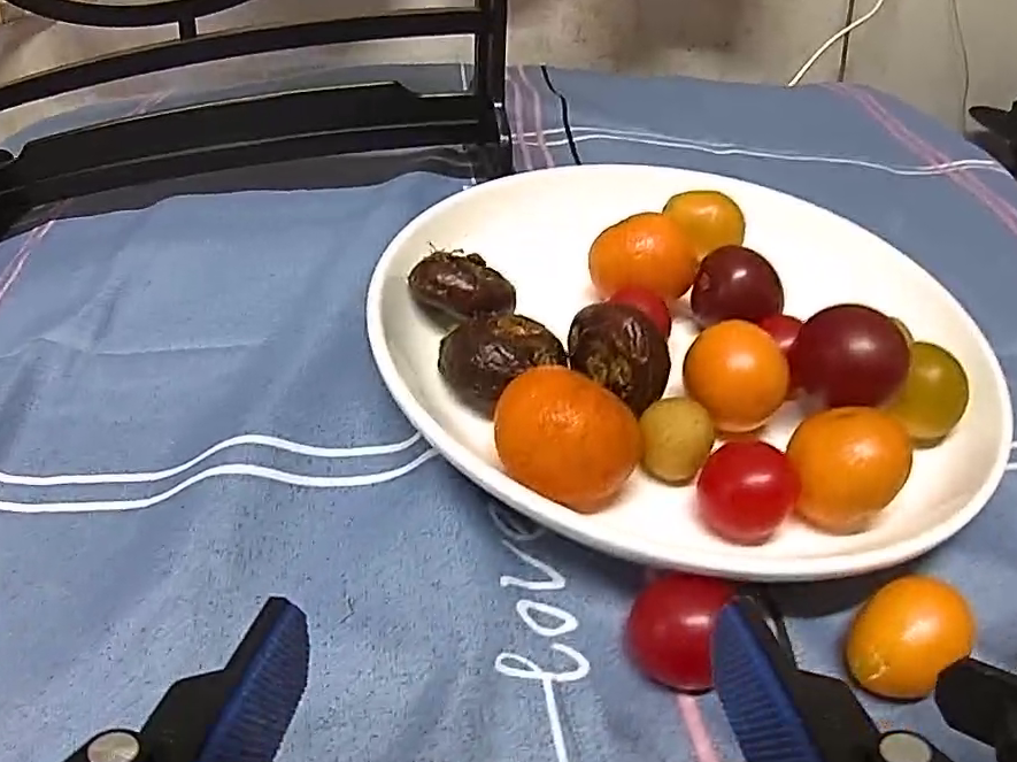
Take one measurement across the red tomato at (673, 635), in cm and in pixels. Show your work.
Physical size ~ 3.0 cm
Edge pixels: (660, 684), (690, 575)
Size in pixels = sqrt((690 - 660)**2 + (684 - 575)**2) = 113 px
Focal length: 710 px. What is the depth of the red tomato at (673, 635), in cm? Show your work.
Distance = focal length * physical size / size in pixels = 710 * 3.0 / 113 = 18.8 cm
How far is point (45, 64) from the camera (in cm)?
84.5
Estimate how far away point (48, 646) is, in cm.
17.6
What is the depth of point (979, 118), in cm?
94.4
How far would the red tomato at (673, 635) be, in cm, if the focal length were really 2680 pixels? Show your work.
Distance = focal length * physical size / size in pixels = 2680 * 3.0 / 113 = 71.2 cm
